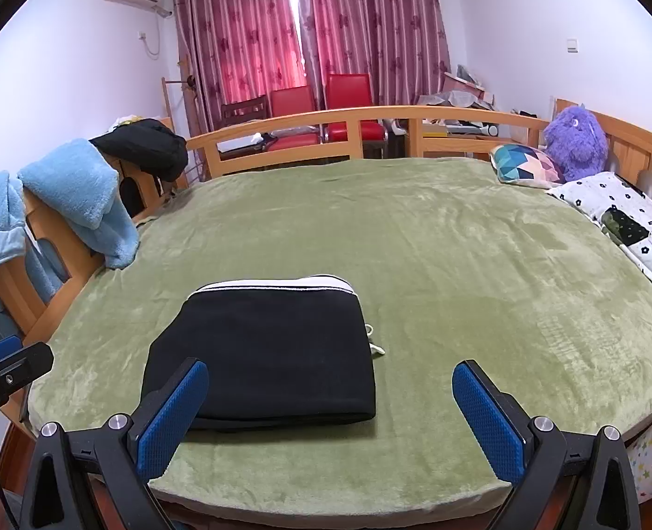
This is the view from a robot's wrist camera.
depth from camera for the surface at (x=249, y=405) Maybe 0.9 ft.
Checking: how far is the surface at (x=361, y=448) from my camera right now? Depth: 0.9 ft.
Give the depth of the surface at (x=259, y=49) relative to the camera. Looks like 6.3 ft.
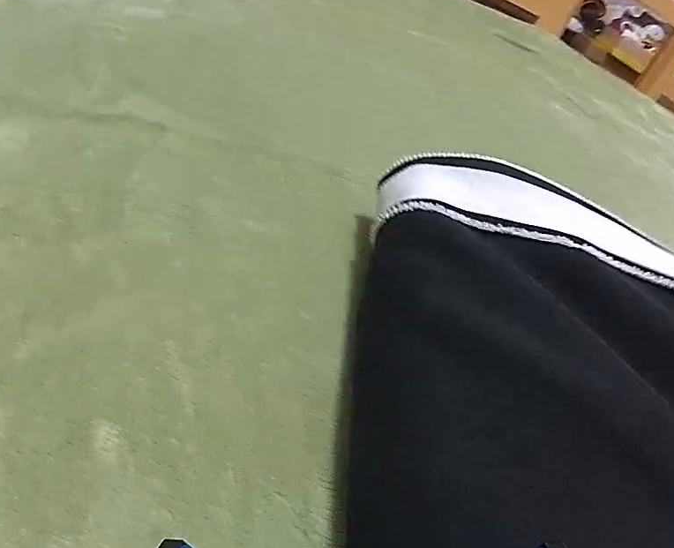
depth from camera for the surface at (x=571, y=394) Maybe 0.5 ft.
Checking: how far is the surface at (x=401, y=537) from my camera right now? Depth: 0.4 ft.
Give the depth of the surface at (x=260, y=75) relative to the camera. Looks like 1.2 ft.
